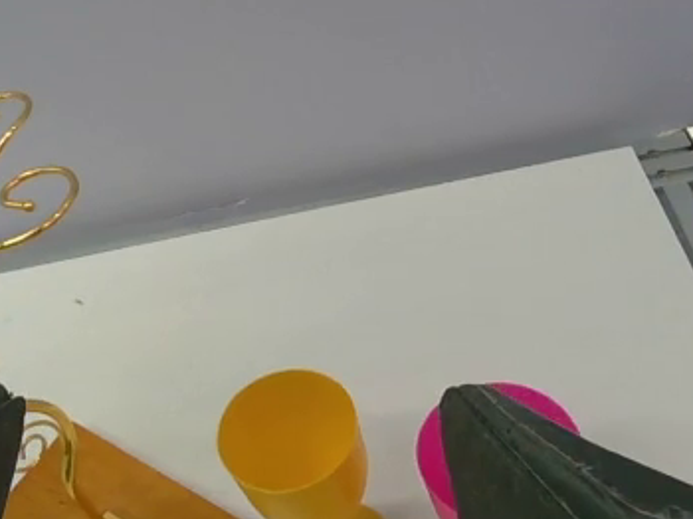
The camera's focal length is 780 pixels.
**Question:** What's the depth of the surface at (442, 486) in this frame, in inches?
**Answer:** 16.4in

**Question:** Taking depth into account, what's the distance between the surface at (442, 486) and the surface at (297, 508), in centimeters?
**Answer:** 8.1cm

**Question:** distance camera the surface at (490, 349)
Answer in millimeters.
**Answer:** 656mm

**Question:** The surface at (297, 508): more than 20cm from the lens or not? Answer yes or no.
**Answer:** yes

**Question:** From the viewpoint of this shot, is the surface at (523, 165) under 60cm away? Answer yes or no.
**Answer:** no

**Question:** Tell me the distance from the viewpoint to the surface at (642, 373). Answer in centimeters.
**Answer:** 61.9cm

